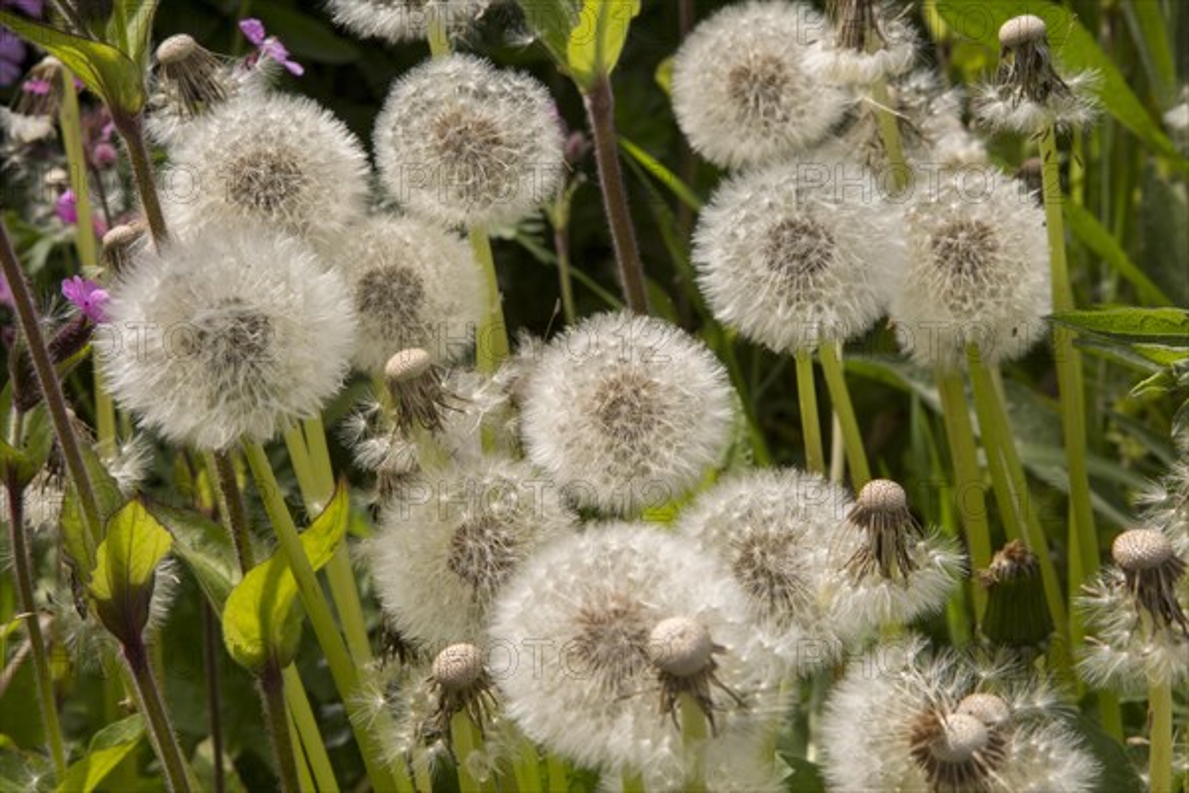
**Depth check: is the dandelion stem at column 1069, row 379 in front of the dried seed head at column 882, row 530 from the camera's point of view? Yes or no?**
No.

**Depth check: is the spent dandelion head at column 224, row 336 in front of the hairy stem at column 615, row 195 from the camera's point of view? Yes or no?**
Yes.

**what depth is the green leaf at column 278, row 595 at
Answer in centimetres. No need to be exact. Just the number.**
48

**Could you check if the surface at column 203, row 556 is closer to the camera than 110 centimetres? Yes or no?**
Yes.

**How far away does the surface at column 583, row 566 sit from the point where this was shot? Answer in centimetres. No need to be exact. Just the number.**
44

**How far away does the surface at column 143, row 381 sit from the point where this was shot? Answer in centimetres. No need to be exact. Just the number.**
47

